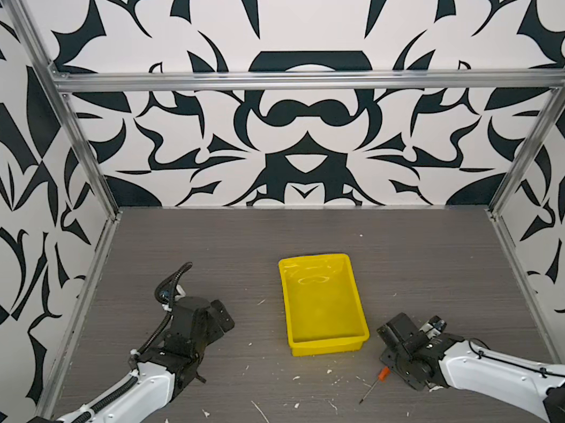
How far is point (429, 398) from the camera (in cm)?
87.6
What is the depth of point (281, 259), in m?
1.029
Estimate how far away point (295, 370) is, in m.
0.916
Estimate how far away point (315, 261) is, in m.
1.030
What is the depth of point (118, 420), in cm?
48.6
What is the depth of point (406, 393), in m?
0.868
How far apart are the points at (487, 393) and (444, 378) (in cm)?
7.0
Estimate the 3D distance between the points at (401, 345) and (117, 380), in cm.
46.0
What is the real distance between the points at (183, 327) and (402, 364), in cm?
39.7
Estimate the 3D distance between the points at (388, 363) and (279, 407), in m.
0.249
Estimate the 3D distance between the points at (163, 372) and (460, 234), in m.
0.945
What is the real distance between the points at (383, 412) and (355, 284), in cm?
28.8
